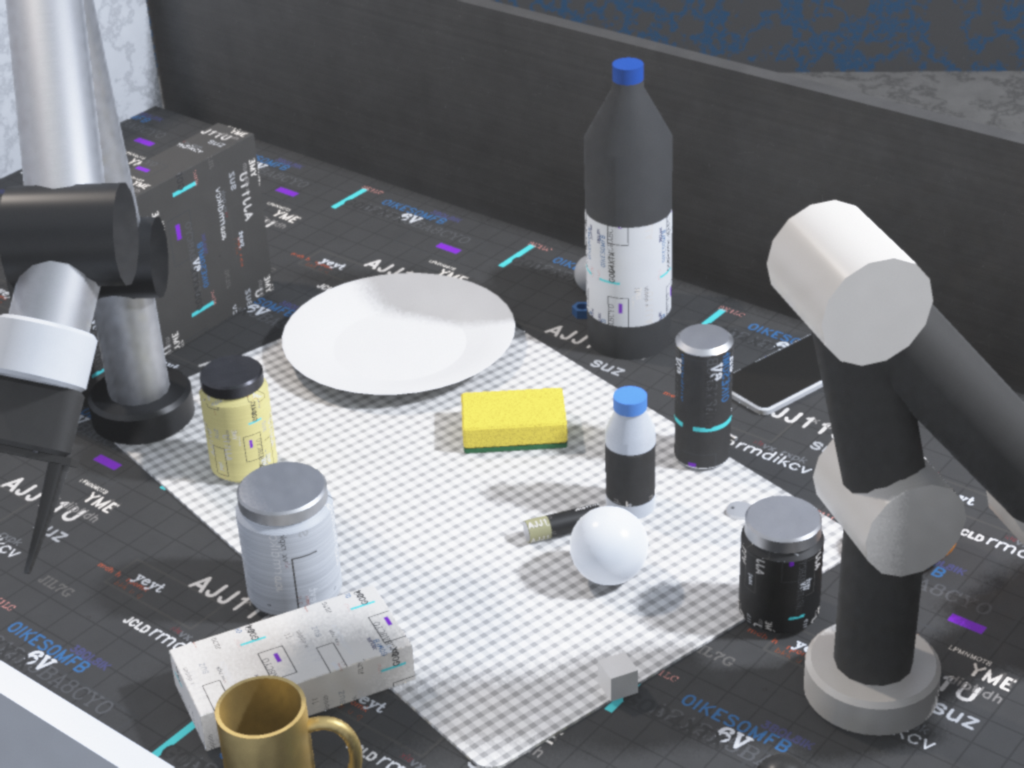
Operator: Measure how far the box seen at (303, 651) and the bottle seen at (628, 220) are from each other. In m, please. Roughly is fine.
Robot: It's about 0.6 m.
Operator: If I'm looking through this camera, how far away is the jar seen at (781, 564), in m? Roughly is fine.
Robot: The camera is 1.5 m from the jar seen at (781, 564).
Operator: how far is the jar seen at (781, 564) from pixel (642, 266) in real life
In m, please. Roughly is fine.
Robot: Straight line: 0.5 m.
